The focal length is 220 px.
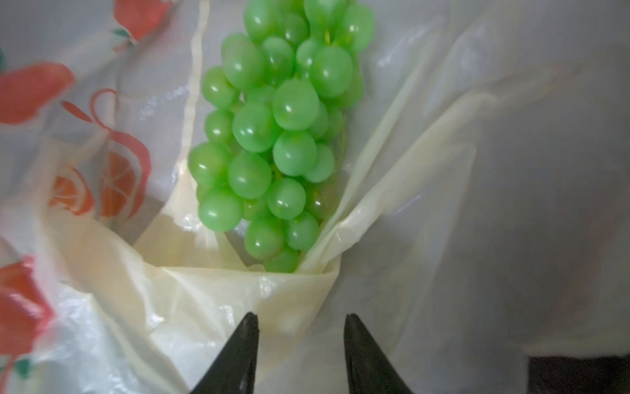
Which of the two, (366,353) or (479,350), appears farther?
(479,350)

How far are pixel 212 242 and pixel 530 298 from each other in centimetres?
16.4

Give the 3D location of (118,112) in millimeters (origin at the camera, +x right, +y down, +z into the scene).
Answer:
(-138, -60, 167)

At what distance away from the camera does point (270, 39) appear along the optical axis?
0.104 metres

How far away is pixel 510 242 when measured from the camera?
110 mm

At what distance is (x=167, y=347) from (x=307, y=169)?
0.097m

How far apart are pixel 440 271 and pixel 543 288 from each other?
0.045 m

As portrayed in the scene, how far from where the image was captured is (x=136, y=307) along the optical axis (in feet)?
0.328

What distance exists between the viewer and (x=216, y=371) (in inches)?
2.49

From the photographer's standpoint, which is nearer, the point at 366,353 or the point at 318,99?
the point at 366,353

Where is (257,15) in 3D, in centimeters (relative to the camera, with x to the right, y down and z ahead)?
(-2.1, -8.1, 10.6)

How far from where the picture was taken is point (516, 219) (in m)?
0.111

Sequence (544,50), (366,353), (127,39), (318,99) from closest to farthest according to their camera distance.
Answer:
1. (366,353)
2. (318,99)
3. (544,50)
4. (127,39)

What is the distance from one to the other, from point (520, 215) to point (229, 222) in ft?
0.476

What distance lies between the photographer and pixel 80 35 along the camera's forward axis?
7.41 inches

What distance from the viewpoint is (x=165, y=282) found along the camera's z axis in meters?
0.101

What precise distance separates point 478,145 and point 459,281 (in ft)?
0.220

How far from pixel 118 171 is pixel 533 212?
250mm

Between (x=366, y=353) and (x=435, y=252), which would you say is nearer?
(x=366, y=353)

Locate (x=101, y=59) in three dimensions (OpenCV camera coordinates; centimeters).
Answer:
(-16.1, -10.4, 17.8)

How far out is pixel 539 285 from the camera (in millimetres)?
106

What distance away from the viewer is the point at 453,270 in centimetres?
11.4

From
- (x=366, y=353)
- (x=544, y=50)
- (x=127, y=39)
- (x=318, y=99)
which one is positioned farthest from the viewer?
(x=127, y=39)
